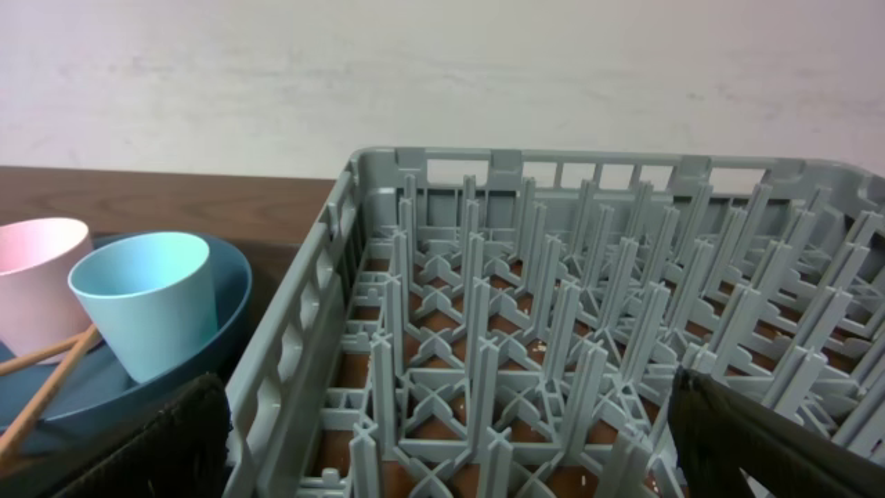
(1) The wooden chopstick at [32, 412]: nearer than 0.5 metres to the end effector's fingertips? Return a boolean.
Solution: true
(2) What forward distance along the gripper's axis separates the fingertips from the pink cup at [44, 244]? (Unit: m)
Solution: approximately 0.208 metres
(3) Could you work out how far sideways the hand must move to line up with the pink cup at [44, 244]? (Unit: m)
Solution: left 0.275 metres
